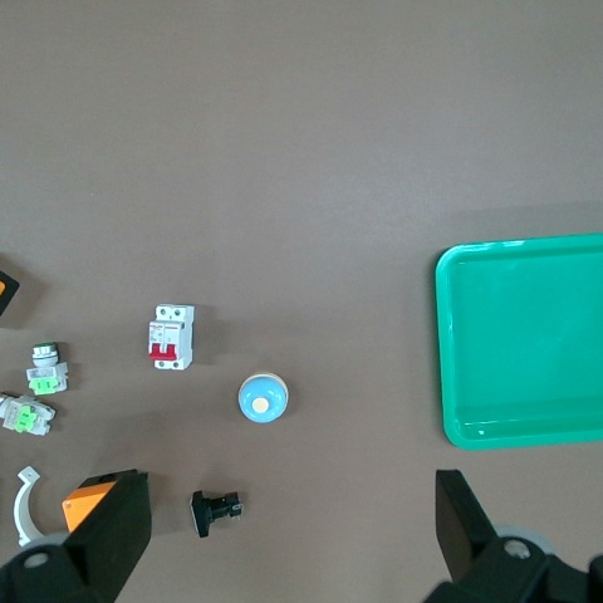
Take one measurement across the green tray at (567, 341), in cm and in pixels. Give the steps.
Physical size ≈ 26.5 cm
Edge pixels: (565, 236), (580, 441)
Size in pixels = √((580 − 565)² + (441 − 236)²) = 206 px
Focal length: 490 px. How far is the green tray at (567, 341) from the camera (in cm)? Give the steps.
Depth = focal length × physical size ÷ size in pixels = 490 × 26.5 ÷ 206 = 63.0 cm
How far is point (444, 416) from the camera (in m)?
0.621
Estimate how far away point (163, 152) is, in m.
0.612
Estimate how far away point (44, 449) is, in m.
0.651
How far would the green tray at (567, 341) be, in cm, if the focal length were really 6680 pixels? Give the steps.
Depth = focal length × physical size ÷ size in pixels = 6680 × 26.5 ÷ 206 = 859.3 cm
